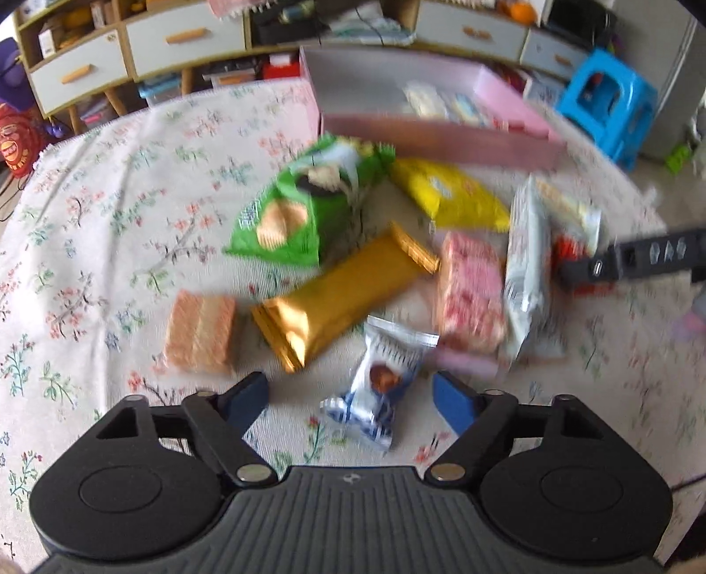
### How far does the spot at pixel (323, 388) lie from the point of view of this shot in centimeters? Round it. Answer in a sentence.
The depth is 16 cm.

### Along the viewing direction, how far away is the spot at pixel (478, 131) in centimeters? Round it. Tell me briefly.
Looks like 23 cm.

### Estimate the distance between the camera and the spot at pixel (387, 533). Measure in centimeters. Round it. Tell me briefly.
4 cm.

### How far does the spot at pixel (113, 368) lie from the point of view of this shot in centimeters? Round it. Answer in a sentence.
The depth is 15 cm.

